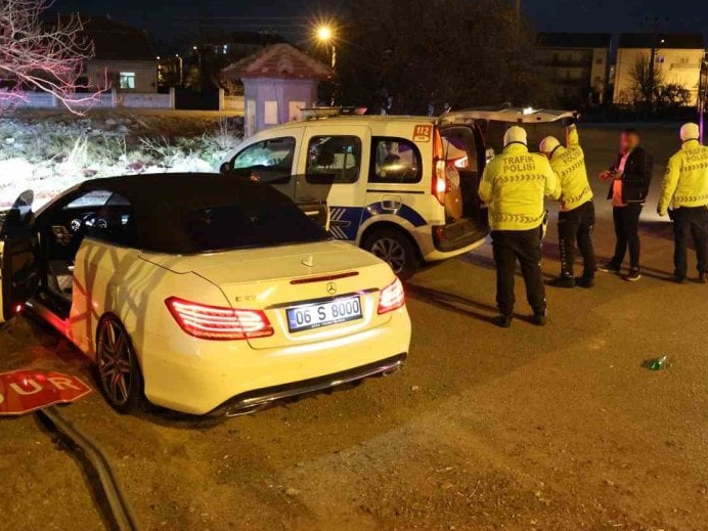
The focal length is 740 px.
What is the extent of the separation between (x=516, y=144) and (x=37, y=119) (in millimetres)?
21737

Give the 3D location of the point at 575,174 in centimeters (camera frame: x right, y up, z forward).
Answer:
(234, 96, 777)

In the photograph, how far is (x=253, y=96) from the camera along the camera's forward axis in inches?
736

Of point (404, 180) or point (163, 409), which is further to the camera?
point (404, 180)

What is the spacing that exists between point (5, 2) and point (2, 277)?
8523 mm

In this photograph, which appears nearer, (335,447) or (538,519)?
(538,519)

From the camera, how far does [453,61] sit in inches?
806

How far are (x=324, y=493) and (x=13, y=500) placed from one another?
5.03 feet

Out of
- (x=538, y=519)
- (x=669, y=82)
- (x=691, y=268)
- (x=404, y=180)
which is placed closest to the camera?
(x=538, y=519)

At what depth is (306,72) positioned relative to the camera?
18.2 m

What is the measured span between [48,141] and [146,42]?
36051 millimetres

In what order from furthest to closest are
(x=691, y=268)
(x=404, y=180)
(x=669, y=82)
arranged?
(x=669, y=82)
(x=691, y=268)
(x=404, y=180)

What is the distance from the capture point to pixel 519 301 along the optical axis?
7534 millimetres

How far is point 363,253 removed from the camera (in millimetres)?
4874

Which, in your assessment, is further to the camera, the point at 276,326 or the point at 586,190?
the point at 586,190

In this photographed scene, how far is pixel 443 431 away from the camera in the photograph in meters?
4.57

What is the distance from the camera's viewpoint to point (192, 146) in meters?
19.8

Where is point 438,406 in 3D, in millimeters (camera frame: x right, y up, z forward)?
(560, -935, 4918)

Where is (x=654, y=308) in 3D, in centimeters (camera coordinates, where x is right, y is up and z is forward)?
(298, -43, 732)

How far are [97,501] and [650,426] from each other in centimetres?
331

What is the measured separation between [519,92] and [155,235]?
18614 mm

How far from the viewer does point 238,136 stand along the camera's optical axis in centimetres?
2114

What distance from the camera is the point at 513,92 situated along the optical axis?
21.3 m
